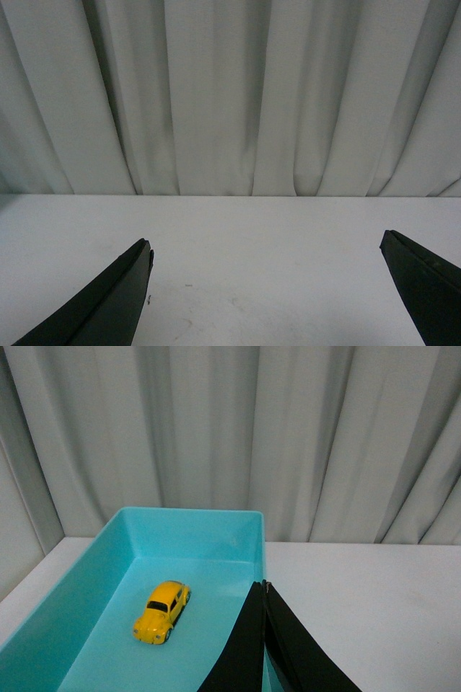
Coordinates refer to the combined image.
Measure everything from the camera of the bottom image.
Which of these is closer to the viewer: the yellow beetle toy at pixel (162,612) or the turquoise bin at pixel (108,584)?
The yellow beetle toy
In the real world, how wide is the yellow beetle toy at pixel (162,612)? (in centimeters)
About 4.5 centimeters
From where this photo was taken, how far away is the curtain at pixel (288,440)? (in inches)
About 17.9 inches
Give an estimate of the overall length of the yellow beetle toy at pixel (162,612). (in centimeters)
About 9.1 centimeters
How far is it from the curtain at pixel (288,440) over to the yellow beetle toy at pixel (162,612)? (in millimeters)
About 317 millimeters
